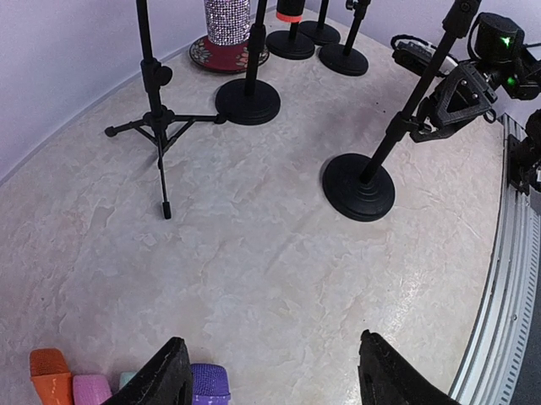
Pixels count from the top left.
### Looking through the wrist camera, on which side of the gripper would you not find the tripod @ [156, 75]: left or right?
right

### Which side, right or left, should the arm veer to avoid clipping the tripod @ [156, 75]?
right

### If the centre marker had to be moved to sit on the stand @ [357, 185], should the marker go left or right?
right

